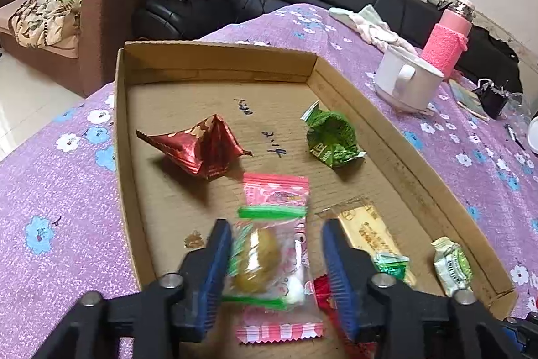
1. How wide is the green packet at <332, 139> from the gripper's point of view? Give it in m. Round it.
The green packet at <332, 139>: about 0.05 m.
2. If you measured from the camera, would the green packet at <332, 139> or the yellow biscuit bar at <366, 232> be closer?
The yellow biscuit bar is nearer the lens.
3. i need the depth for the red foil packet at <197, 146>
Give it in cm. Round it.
Estimated at 15 cm.
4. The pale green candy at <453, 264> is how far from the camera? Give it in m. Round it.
Somewhere near 0.16 m.
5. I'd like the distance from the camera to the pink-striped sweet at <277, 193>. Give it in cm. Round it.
It's about 16 cm away.
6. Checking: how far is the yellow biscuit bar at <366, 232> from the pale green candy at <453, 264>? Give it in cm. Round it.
Best guess: 7 cm.
